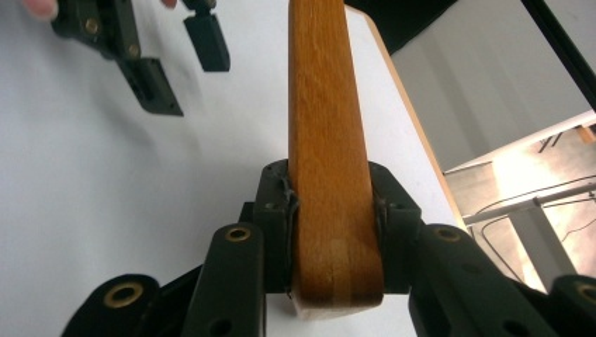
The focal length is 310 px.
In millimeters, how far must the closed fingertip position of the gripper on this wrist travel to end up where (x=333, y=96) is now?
32

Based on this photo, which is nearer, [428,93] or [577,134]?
[428,93]

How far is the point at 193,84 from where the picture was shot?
0.25 m

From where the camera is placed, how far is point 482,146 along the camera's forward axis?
61.46 inches

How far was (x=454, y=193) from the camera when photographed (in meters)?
1.85

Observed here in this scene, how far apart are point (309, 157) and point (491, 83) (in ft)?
5.69

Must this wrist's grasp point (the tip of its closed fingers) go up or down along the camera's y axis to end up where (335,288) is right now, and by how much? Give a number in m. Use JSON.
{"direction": "down", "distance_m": 0.023}

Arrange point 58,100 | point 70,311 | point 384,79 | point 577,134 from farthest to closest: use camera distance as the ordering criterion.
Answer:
point 577,134, point 384,79, point 58,100, point 70,311

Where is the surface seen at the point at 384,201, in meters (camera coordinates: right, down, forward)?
(0.023, 0.009, 0.081)

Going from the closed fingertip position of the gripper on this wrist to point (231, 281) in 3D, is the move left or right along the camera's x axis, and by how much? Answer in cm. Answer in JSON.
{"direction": "left", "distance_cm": 2.1}

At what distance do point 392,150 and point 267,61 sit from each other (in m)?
0.19

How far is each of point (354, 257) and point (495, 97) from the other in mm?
1734

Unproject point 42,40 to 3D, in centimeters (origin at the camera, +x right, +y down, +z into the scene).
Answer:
(-16.2, -8.2, 19.3)

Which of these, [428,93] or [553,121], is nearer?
[553,121]

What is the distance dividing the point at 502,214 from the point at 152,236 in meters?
1.76

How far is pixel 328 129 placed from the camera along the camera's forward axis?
9.4 centimetres

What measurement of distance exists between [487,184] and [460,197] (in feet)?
1.57

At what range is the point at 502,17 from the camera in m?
1.40

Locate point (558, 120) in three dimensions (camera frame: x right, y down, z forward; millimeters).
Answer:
(1127, -208, 1308)

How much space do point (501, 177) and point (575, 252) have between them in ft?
3.14

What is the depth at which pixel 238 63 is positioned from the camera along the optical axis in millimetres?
285

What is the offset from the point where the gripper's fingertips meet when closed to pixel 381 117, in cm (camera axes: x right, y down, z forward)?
(10.0, -7.2, 28.2)

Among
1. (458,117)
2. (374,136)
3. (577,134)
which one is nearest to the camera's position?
(374,136)

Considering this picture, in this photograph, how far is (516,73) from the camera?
1.40 m

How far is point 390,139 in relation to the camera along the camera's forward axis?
0.39m

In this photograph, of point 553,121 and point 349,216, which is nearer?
point 349,216

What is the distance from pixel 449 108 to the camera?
1662 millimetres
